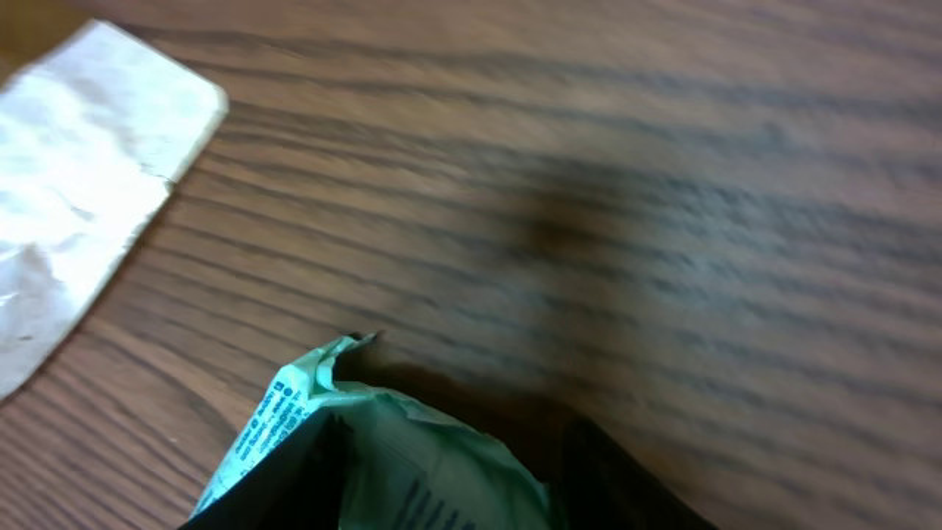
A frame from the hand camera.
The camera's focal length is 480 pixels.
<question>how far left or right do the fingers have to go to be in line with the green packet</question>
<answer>left: 6 mm</answer>
